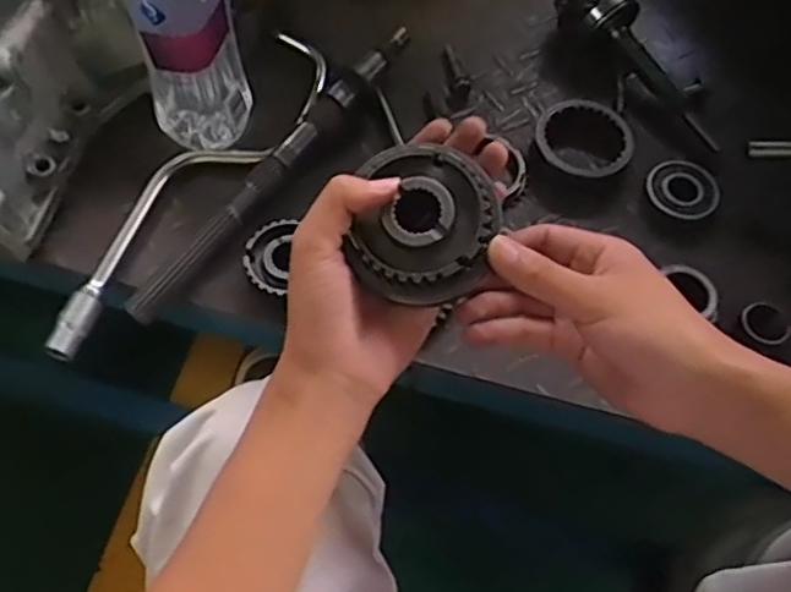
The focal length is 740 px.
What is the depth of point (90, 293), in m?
0.496
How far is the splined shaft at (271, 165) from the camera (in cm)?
50.9
